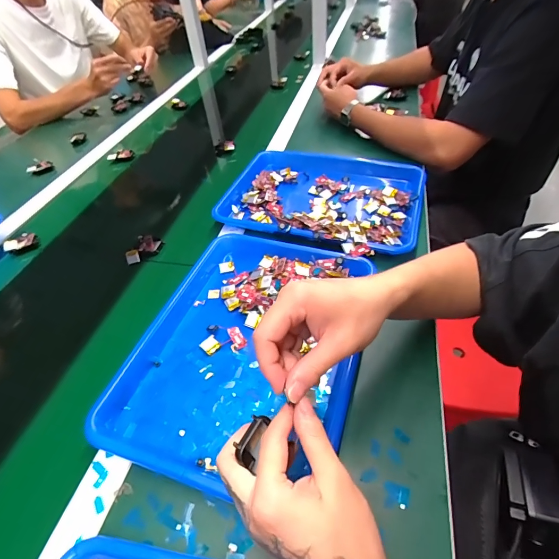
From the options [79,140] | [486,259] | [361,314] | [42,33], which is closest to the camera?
[361,314]

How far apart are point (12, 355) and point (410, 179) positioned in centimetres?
120.2

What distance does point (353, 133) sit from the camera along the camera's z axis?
828 mm

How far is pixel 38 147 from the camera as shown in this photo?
1.02 metres

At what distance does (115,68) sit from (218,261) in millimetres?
734

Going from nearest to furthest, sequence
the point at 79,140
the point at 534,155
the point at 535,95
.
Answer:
the point at 535,95 → the point at 534,155 → the point at 79,140

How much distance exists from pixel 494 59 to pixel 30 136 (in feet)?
3.76

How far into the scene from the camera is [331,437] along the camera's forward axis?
35.0cm

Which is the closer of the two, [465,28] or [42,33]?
[465,28]

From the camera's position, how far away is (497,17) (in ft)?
2.11

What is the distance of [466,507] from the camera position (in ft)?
1.36

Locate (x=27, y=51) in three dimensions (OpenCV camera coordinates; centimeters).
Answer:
(-71.0, -64.4, 98.5)

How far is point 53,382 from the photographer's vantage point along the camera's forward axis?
3.781 feet

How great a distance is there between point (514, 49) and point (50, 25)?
46.55 inches

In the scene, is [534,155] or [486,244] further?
[534,155]

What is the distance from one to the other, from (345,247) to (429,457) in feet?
0.91

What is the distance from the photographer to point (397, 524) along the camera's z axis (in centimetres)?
30.5

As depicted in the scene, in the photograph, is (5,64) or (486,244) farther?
(5,64)

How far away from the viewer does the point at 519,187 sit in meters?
0.82

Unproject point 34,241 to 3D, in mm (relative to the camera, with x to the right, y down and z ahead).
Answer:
(-433, -67, 616)

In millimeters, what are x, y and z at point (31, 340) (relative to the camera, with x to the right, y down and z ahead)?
(-756, 185, 1062)

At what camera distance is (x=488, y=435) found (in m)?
0.47

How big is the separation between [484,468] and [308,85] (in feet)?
3.76
